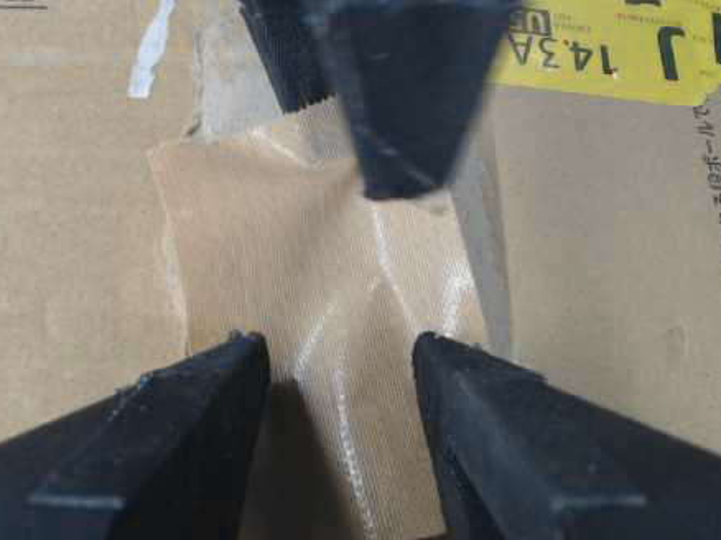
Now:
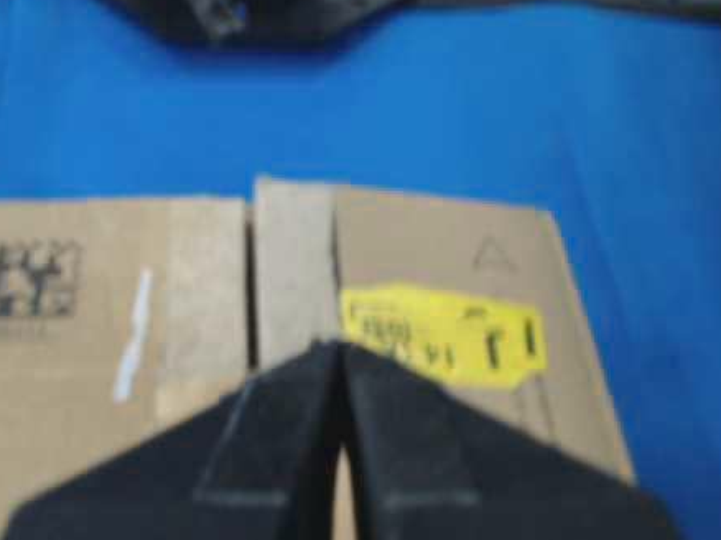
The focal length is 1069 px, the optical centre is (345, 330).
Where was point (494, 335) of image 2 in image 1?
[670, 34]
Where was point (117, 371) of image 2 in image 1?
[135, 56]
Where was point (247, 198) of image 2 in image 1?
out of view
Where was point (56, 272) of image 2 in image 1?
out of view
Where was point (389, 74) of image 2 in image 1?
out of view
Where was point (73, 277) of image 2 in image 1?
out of view
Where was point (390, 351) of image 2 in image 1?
[526, 46]
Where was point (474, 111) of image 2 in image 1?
out of view
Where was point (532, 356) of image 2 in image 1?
out of view
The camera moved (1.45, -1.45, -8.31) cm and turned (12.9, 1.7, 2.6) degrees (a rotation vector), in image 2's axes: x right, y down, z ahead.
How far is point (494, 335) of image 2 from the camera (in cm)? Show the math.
Match in image 1: (670, 34)
Lens distortion: small
Corrected for the turn = (670, 34) rotated by (-12.9, -1.7, -2.6) degrees = (617, 270)
Disparity in x = 617 - 494 = 123 px
Pixels from centre = 617 - 345 = 272 px
Depth = (focal length × move right - pixels from centre × move ahead) / disparity = (1069 × 1.45 - 272 × (-8.31)) / 123 = (1550.05 - (-2260.32)) / 123 = 3810.37 / 123 = 31.0 cm
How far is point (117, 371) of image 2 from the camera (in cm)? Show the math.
Match in image 1: (135, 56)
Lens distortion: small
Corrected for the turn = (135, 56) rotated by (-12.9, -1.7, -2.6) degrees = (102, 312)
Disparity in y = 312 - 371 = -59 px
Pixels from centre = 312 - 330 = -18 px
Depth = (focal length × move down - pixels from centre × move ahead) / disparity = (1069 × (-1.45) - (-18) × (-8.31)) / (-59) = (-1550.05 - 149.58) / (-59) = -1699.63 / (-59) = 28.8 cm
